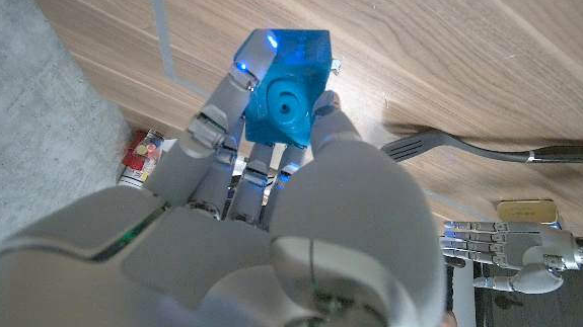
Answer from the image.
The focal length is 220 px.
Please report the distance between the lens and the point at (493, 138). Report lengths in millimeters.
~390mm

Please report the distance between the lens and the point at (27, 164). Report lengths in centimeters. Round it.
~47cm

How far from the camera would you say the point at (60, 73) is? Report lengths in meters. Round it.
~0.47m

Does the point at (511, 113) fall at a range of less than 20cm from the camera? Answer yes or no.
no

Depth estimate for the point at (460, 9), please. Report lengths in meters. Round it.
~0.24m

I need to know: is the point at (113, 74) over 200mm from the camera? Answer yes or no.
yes

